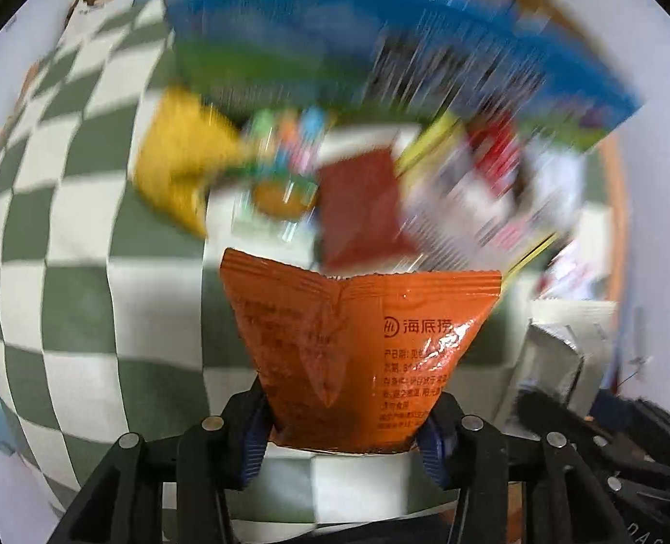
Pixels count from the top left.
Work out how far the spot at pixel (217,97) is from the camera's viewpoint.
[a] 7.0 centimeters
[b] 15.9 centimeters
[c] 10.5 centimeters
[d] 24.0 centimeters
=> [b]
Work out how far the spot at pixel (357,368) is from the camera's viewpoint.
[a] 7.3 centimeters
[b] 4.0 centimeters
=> [a]
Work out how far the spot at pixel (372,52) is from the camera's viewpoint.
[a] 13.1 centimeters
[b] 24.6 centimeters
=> [a]
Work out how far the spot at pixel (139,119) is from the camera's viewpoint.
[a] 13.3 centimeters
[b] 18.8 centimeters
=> [b]
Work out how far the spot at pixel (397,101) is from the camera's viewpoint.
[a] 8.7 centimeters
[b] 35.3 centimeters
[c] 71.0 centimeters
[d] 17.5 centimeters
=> [d]
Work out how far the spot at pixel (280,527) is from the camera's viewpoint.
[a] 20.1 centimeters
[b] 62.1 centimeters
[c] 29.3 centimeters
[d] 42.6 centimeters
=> [a]
